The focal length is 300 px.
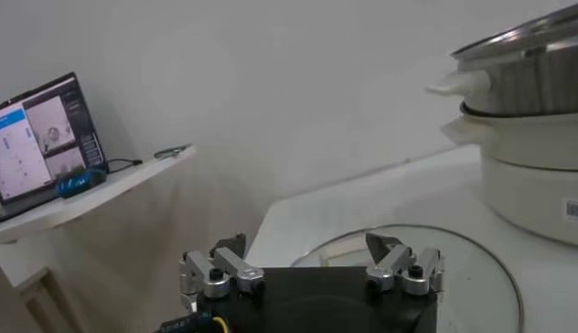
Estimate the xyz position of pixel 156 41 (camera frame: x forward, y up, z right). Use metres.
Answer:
(0.731, 0.304, -0.322)

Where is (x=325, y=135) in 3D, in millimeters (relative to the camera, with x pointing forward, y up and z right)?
(720, 73, 86)

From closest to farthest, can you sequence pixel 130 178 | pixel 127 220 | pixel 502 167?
pixel 502 167 → pixel 130 178 → pixel 127 220

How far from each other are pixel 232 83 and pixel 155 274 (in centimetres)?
64.2

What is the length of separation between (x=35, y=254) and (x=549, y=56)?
137.4cm

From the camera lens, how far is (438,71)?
638 mm

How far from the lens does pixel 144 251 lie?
0.917 meters

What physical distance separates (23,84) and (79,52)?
0.696 ft

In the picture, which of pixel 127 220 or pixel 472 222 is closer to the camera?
pixel 472 222

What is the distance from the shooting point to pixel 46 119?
758 mm

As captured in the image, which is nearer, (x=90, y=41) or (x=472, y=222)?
(x=472, y=222)

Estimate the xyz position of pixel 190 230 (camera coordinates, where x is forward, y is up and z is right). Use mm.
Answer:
(864, -183, -283)

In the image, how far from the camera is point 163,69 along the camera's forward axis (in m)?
0.747

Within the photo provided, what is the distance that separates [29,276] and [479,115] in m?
1.387

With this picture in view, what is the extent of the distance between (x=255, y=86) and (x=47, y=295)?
1.022 meters

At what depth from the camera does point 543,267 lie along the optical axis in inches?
11.56

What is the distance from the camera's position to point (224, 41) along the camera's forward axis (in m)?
0.701

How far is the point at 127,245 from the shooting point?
0.922m

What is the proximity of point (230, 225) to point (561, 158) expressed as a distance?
0.718m

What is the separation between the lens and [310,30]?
66.0 centimetres

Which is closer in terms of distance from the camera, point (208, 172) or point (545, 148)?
point (545, 148)

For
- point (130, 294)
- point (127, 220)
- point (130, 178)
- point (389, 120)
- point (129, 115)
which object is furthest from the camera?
point (130, 294)

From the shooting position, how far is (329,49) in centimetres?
66.4
